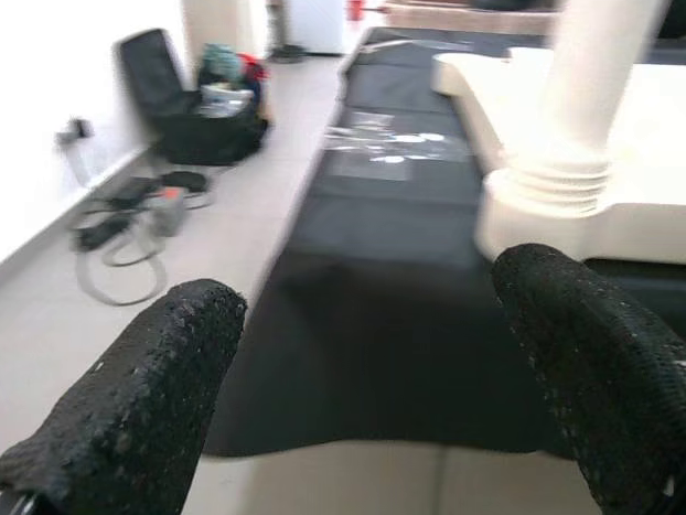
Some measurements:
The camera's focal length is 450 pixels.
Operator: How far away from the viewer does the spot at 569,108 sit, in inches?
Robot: It's 9.4 inches away.
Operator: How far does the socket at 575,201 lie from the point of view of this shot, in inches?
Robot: The camera is 9.8 inches from the socket at 575,201.
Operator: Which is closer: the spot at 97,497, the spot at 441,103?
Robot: That's the spot at 97,497.
